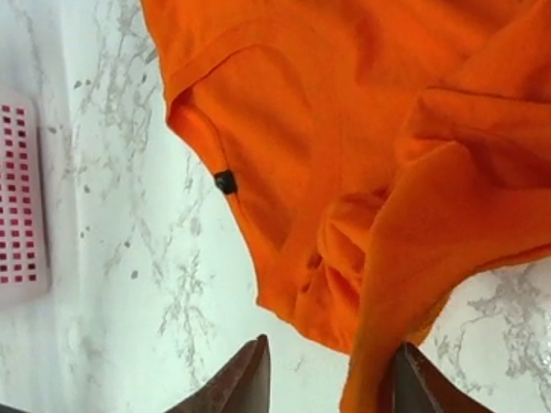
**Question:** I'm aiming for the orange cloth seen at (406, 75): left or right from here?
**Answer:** right

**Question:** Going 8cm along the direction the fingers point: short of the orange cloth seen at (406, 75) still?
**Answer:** yes

